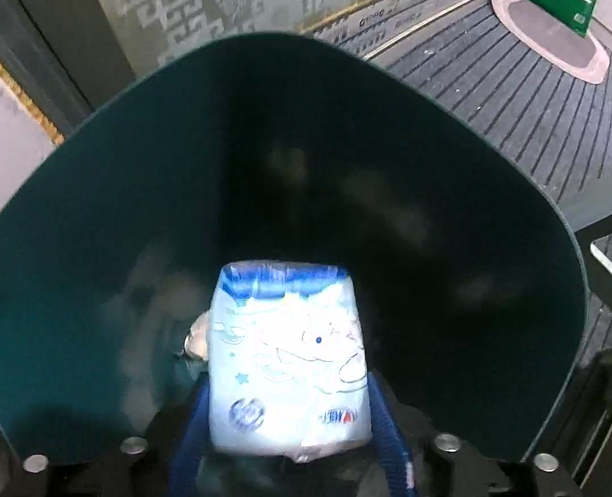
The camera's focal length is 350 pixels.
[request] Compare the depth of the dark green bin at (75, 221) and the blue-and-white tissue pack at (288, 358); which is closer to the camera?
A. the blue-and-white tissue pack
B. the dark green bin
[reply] A.
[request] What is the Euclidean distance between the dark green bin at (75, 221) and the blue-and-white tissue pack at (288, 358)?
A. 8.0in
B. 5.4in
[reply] B.
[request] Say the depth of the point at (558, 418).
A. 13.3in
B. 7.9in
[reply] A.
